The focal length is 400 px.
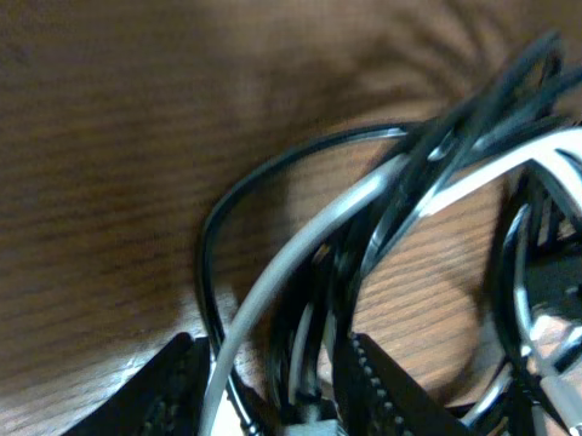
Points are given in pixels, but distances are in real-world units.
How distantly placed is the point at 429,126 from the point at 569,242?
0.06 m

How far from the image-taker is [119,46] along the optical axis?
0.296ft

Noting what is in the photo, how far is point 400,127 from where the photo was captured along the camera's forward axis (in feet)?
0.40

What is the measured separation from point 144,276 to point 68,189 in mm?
28

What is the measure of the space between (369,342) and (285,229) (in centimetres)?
4.1

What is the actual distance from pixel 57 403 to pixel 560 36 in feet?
0.66

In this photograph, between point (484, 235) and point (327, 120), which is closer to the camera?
point (327, 120)

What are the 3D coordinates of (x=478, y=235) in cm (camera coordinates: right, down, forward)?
(6.8, 0.6, 14.6)

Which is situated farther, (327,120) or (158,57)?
(327,120)

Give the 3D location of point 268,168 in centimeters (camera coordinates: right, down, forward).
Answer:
(-0.6, -1.3, 10.8)

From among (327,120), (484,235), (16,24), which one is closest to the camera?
(16,24)

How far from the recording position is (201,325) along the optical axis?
0.11 meters

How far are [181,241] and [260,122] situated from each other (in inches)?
1.51

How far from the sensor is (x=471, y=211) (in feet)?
0.47

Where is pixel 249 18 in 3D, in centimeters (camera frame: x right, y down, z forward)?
(-1.1, -5.2, 10.1)

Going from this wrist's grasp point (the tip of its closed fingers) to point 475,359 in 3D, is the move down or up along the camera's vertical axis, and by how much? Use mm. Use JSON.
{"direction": "down", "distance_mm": 21}

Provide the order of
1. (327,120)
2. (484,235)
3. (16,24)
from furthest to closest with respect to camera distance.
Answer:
(484,235)
(327,120)
(16,24)

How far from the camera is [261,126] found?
0.11m

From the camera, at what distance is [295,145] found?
11.2 centimetres

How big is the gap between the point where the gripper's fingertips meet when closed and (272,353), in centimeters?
2.4

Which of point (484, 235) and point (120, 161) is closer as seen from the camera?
point (120, 161)

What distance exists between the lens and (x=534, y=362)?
0.481ft

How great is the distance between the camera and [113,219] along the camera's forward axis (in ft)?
0.31

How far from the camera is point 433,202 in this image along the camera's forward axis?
4.18 inches

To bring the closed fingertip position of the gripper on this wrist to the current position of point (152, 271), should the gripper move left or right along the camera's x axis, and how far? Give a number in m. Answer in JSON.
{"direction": "left", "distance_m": 0.031}

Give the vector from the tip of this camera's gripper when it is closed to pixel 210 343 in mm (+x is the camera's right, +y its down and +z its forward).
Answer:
(-17, 1, 13)

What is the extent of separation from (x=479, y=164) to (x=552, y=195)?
38mm
